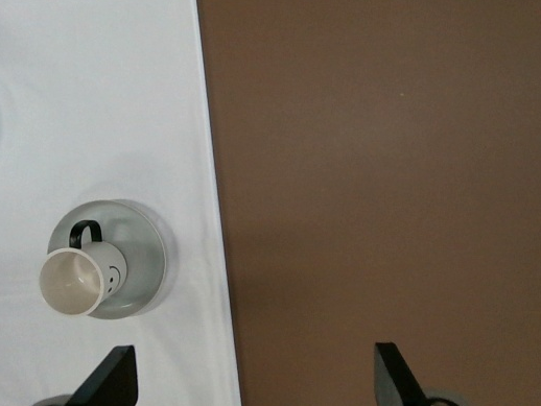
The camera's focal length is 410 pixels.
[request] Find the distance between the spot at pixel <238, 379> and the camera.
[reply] About 62.9 cm
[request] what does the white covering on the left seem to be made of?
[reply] fabric
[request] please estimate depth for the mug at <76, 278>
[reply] About 63.0 cm
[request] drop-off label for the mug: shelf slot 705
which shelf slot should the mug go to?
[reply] slot 705
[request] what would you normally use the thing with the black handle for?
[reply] drinking hot drinks
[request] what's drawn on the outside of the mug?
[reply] a simple smiley face
